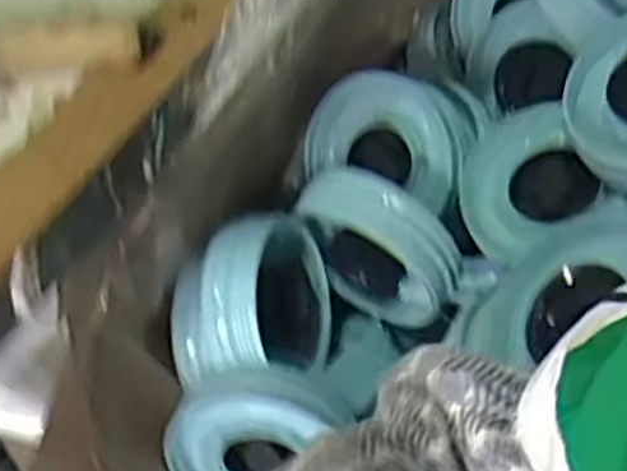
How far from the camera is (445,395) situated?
32.7 cm

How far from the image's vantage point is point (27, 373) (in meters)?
1.17

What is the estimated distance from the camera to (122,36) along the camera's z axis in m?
0.50

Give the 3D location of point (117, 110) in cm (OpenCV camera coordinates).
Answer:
(-11.0, -7.0, 49.4)

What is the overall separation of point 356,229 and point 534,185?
0.468 ft

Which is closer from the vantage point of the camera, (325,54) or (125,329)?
(125,329)

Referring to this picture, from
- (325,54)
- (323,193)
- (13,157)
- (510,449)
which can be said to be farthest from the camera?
(325,54)

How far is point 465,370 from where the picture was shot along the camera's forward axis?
0.33 m

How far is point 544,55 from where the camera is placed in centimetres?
75.6

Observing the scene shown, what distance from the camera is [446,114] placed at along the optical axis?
686mm

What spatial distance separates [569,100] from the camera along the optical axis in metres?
0.65

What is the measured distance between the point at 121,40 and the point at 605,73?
338 mm

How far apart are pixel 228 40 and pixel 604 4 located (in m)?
0.32

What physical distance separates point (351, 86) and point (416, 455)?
0.42 meters

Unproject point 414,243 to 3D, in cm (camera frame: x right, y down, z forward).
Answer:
(7.2, 0.6, 62.7)

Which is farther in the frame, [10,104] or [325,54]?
[325,54]

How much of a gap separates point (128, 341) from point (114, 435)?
0.06m

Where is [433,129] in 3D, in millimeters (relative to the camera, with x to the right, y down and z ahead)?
(91, -80, 678)

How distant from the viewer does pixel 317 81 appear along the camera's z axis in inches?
34.99

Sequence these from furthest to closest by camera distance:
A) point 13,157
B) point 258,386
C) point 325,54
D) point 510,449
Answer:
1. point 325,54
2. point 258,386
3. point 13,157
4. point 510,449

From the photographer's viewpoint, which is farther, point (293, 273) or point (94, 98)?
point (293, 273)

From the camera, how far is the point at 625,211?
2.048 feet

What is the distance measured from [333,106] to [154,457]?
0.30 meters
